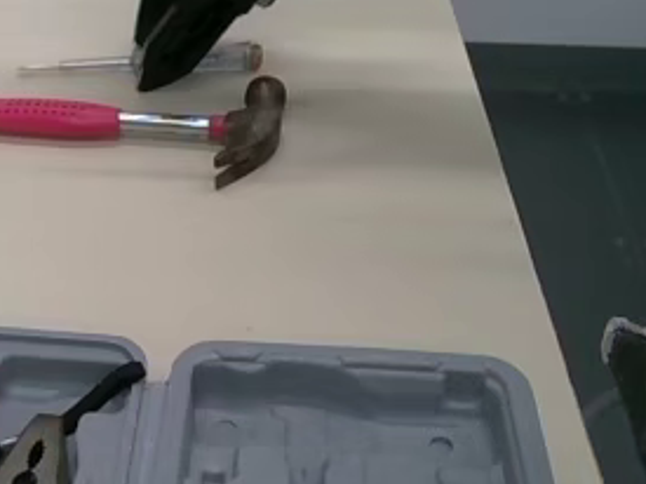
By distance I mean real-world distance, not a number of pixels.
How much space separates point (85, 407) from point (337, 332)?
0.103 m

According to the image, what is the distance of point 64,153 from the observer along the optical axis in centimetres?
43.8

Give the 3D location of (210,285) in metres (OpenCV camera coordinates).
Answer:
(-0.046, 0.018, 0.374)

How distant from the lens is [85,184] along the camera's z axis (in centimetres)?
42.1

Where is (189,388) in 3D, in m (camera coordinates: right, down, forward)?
(-0.044, 0.048, 0.300)

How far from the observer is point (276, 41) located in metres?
0.534

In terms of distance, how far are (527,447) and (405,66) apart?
27.7 cm

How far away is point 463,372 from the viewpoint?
31.4 cm

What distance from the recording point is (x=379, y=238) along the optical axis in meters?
0.405

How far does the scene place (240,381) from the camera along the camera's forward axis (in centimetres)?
31.4

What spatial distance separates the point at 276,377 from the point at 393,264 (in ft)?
0.316

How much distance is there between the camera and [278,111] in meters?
0.451

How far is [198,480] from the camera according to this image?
0.282 m

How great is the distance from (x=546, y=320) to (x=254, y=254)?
11.9cm

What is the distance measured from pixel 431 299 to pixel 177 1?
0.659 ft

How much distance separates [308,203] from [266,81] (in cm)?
7.8

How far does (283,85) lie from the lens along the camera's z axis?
1.529 feet

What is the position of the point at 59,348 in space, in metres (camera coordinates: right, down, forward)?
(-0.091, 0.037, 0.312)
